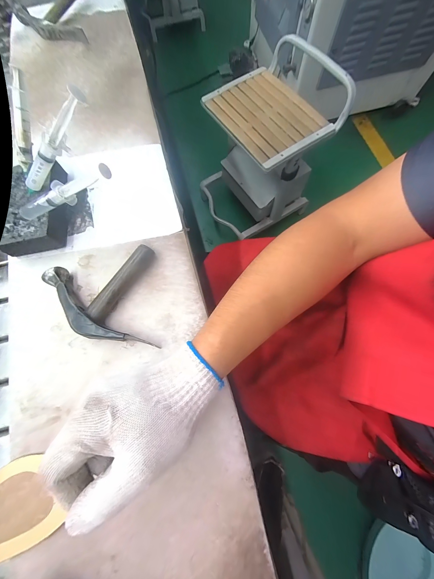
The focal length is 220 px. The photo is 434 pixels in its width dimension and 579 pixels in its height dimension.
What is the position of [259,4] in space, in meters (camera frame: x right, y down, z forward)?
(0.236, -1.564, 1.202)

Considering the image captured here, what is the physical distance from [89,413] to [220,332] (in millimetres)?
118

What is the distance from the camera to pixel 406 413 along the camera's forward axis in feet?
0.583

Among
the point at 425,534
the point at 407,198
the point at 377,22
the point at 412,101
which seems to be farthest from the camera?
the point at 412,101

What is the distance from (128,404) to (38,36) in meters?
0.748

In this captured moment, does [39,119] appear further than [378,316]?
Yes

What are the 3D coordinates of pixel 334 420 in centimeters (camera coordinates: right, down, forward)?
(16.0, 17.8, 29.7)

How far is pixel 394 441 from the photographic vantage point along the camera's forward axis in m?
0.260

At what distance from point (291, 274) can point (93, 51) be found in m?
0.620

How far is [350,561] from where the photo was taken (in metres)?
0.790

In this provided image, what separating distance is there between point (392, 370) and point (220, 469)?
196mm

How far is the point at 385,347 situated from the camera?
0.205 meters

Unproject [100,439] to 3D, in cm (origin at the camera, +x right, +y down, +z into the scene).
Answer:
(-8.5, 10.9, 15.8)

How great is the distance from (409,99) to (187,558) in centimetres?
201.0

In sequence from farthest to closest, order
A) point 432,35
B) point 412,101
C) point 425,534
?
point 412,101 > point 432,35 > point 425,534

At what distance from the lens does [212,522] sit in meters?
0.219

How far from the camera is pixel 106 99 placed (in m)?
0.401

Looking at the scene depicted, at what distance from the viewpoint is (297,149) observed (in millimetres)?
675

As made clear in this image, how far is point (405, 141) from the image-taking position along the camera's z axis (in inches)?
56.83

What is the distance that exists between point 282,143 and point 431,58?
109.3cm

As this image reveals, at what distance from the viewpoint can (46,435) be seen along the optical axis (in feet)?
0.799

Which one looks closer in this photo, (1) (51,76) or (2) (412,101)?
(1) (51,76)

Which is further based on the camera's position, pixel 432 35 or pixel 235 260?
pixel 432 35
